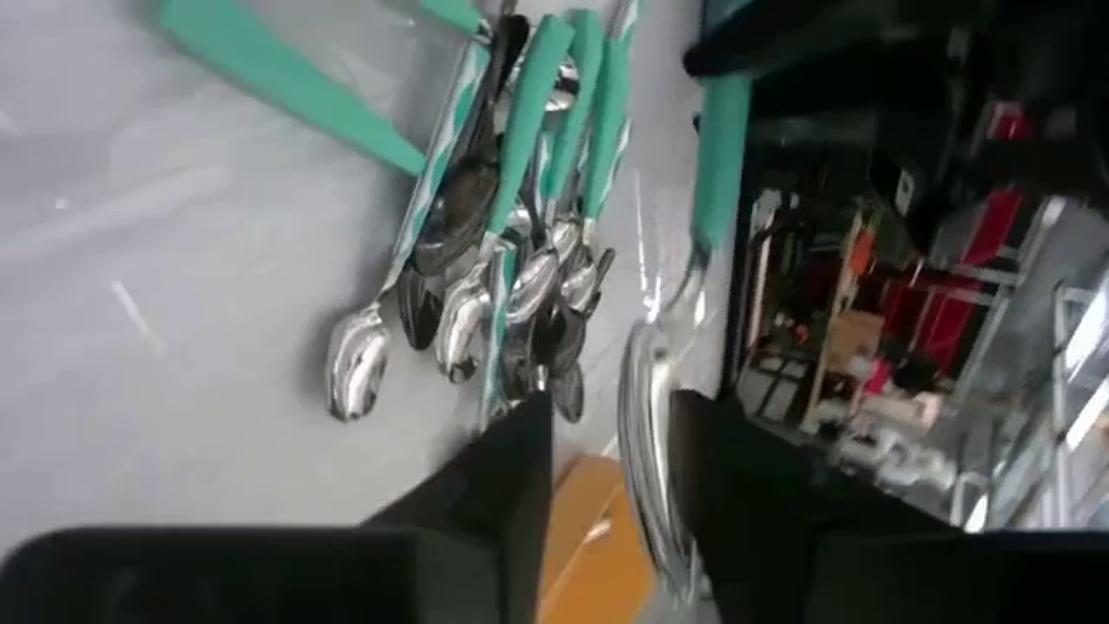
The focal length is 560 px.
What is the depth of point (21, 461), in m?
0.165
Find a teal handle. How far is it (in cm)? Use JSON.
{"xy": [214, 26], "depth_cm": 16.6}
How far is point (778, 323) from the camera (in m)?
3.352
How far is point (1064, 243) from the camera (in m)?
3.943
